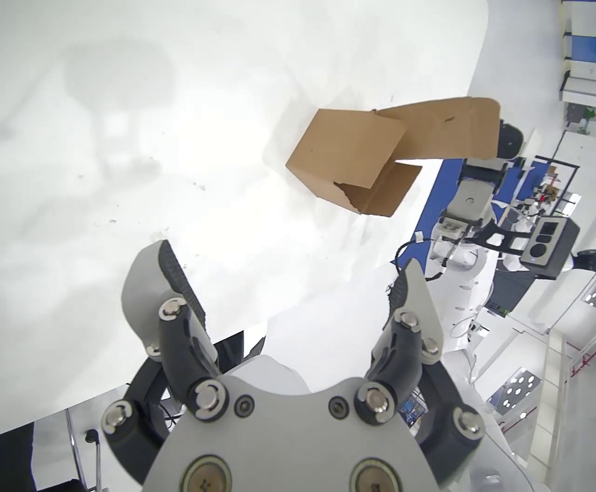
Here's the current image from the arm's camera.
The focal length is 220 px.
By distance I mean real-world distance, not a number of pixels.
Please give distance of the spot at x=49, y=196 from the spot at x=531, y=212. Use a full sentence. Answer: The straight-line distance between the spot at x=49, y=196 and the spot at x=531, y=212 is 2409 mm.
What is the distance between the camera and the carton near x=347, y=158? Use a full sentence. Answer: In camera coordinates, the carton near x=347, y=158 has a depth of 219 mm.
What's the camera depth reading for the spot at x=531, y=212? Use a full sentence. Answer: The spot at x=531, y=212 sits 1520 mm from the camera.
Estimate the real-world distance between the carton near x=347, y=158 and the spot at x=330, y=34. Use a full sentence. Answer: The estimated distance from the spot at x=330, y=34 to the carton near x=347, y=158 is 142 mm.
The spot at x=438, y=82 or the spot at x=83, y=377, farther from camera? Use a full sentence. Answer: From the camera's viewpoint, the farther of the spot at x=438, y=82 and the spot at x=83, y=377 is the spot at x=438, y=82.
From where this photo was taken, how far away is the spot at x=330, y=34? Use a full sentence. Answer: From the lens, the spot at x=330, y=34 is about 227 mm away.
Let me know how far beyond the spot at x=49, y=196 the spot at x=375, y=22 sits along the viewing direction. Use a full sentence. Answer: Along the depth axis, the spot at x=375, y=22 lies beyond the spot at x=49, y=196 by 95 mm.
